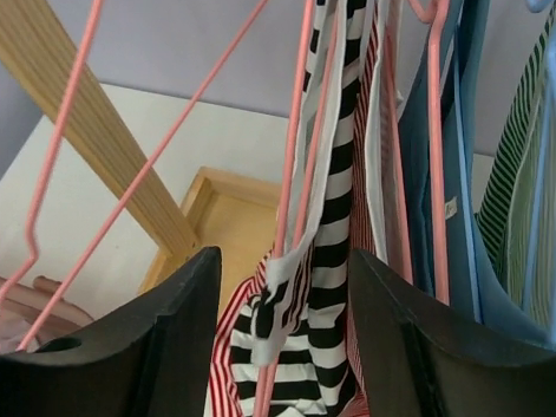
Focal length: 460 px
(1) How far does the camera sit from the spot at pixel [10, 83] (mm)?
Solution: 778 millimeters, roughly.
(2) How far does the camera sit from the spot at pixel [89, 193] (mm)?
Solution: 723 millimeters, roughly.
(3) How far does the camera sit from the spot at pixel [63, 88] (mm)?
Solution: 330 millimeters, roughly.
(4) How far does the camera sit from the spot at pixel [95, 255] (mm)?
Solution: 672 millimeters, roughly.
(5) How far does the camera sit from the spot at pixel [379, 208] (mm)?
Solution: 242 millimeters, roughly.
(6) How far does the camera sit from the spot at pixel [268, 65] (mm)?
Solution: 649 millimeters, roughly.
